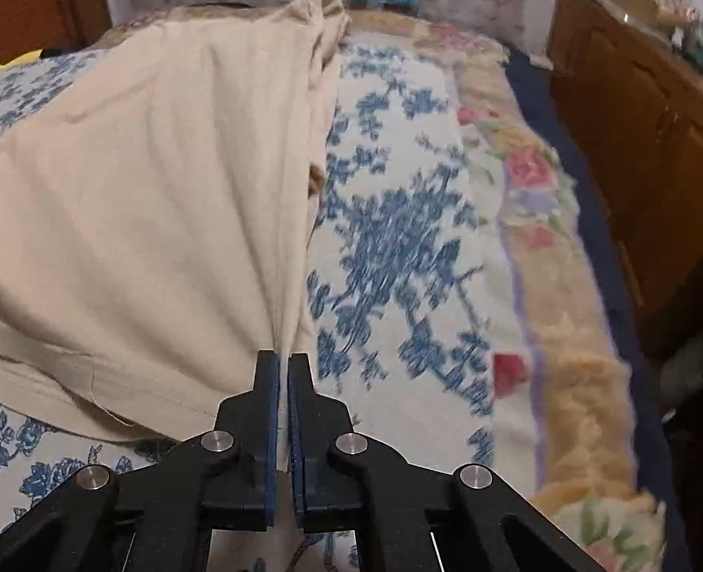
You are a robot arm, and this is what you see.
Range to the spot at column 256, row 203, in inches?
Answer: ~6.7 inches
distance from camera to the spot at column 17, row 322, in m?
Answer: ~0.127 meters
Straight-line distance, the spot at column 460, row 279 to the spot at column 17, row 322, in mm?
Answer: ~204 millimeters
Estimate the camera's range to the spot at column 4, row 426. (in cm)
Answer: ~11.5 centimeters
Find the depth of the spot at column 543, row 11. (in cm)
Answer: ~153.5 centimeters
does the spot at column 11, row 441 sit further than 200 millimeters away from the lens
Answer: no
